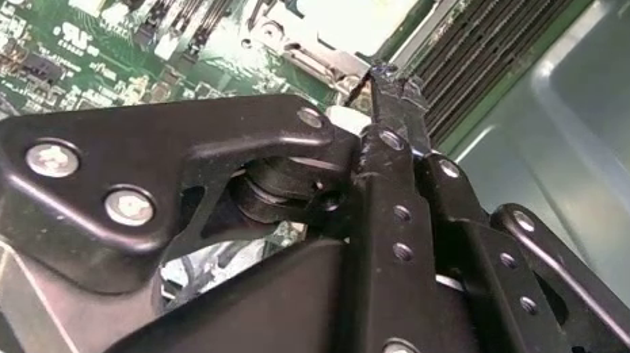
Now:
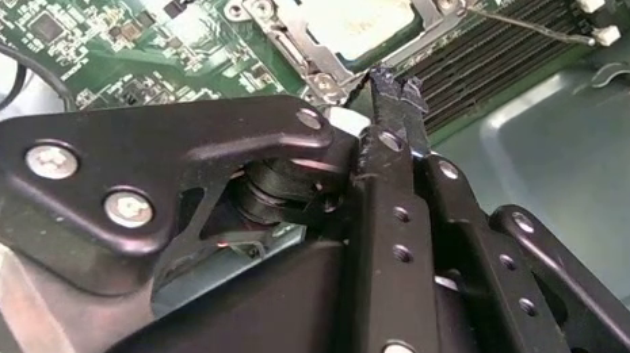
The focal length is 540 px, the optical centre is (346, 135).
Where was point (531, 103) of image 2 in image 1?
[577, 39]
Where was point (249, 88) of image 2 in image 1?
hidden
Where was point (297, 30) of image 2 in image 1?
[310, 43]
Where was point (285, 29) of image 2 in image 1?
[297, 45]
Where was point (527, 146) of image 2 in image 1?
[583, 87]
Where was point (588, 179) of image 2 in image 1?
out of view
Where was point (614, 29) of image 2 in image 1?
out of view
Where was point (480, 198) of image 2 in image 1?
[545, 156]
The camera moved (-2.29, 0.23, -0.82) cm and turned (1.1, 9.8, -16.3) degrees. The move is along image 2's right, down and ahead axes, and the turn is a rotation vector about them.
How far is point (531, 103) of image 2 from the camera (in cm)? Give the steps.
Match in image 1: (577, 39)
Lens distortion: small
Without the rotation = (577, 39) rotated by (-1.1, -9.8, 16.3) degrees = (490, 107)
Parallax in x = 490 - 531 = -41 px
Pixels from centre = 490 - 346 = 144 px
Depth = (focal length · move right - pixels from centre · move ahead) / parallax = (540 · (-2.29) - 144 · (-0.82)) / (-41) = (-1236.6 - (-118.08)) / (-41) = -1118.52 / (-41) = 27.3 cm
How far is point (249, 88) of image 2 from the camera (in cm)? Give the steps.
Match in image 1: hidden, so can't triangulate
Depth ≈ 26.5 cm
